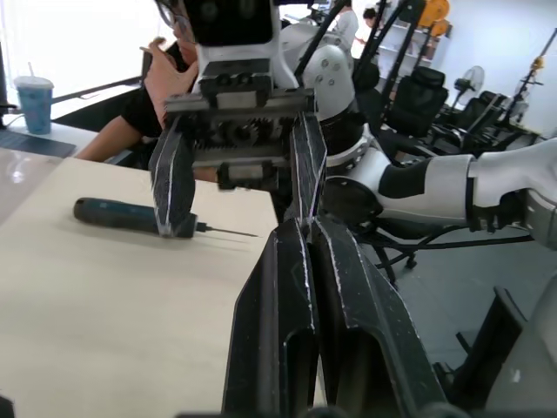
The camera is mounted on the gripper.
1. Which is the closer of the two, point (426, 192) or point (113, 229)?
Point (426, 192).
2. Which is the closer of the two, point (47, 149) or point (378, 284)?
Point (378, 284).
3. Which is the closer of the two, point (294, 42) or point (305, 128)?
Point (305, 128).
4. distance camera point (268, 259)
7.3 cm.
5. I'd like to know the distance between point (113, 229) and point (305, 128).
42.3 cm.
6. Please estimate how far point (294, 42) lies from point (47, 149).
88.5 cm.
